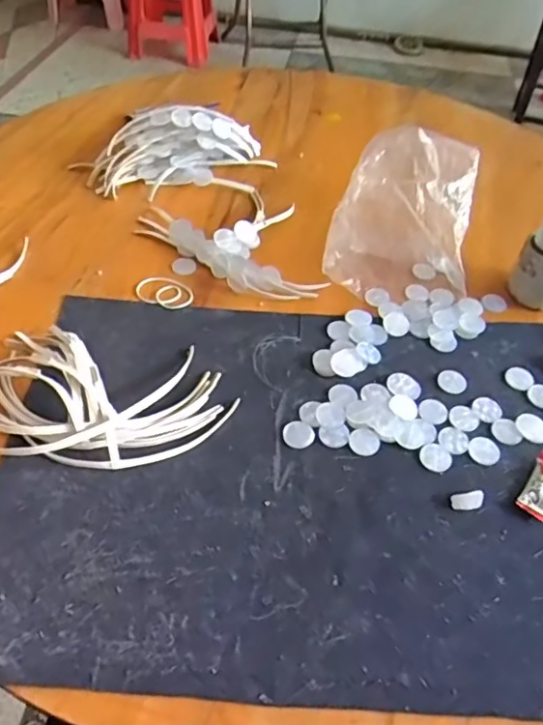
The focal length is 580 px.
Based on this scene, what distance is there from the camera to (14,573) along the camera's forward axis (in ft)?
1.30

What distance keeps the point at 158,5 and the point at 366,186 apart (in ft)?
7.70

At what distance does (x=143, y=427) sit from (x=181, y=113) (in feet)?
1.36

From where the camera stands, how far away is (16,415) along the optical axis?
0.47m

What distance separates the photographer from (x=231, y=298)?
591mm

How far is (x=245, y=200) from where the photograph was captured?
2.289 feet

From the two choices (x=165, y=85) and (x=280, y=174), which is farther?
(x=165, y=85)

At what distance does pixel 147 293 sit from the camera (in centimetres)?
58.5

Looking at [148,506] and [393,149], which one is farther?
[393,149]

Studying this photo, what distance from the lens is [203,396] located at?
1.648 feet

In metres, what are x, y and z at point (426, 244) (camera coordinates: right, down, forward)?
(0.154, -0.117, 0.574)

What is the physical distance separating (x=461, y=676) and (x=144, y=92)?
84.4cm

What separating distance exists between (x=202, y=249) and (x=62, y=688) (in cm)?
41.2

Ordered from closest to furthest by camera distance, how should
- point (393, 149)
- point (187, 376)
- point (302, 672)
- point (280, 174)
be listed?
point (302, 672)
point (187, 376)
point (393, 149)
point (280, 174)

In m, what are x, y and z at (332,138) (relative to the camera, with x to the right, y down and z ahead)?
(0.087, -0.318, 0.825)

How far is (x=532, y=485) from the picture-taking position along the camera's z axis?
1.509 ft

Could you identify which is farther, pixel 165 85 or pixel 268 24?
pixel 268 24

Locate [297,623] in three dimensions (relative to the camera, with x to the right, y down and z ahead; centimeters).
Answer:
(1.7, 17.4, 38.6)

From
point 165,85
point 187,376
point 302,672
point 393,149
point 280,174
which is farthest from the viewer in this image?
point 165,85

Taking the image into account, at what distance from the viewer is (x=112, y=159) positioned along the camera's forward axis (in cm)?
68.9

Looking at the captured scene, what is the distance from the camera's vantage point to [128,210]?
0.67m

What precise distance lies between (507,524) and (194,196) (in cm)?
48.5

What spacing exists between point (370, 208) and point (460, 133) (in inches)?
12.61
